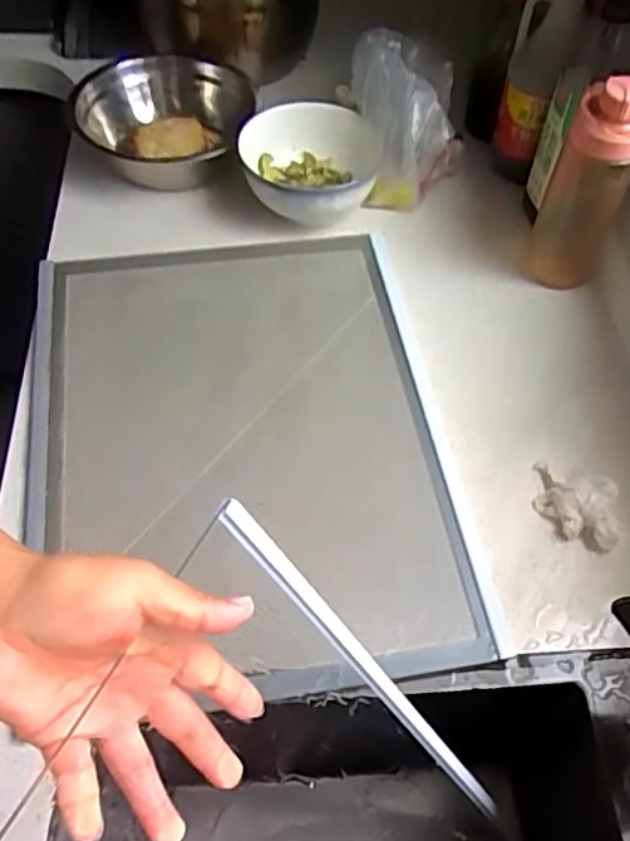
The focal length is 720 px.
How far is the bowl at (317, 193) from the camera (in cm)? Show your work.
Opposite edges: (238, 155), (382, 155)
Physical span: about 15.1 cm
Span in pixels = 382 - 238 = 144 px
Distance = focal length * physical span / span in pixels = 720 * 15.1 / 144 = 75.5 cm
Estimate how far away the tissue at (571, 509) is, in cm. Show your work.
Opposite edges: (597, 477), (597, 554)
Physical span: about 6.4 cm
Span in pixels = 554 - 477 = 77 px
Distance = focal length * physical span / span in pixels = 720 * 6.4 / 77 = 59.8 cm
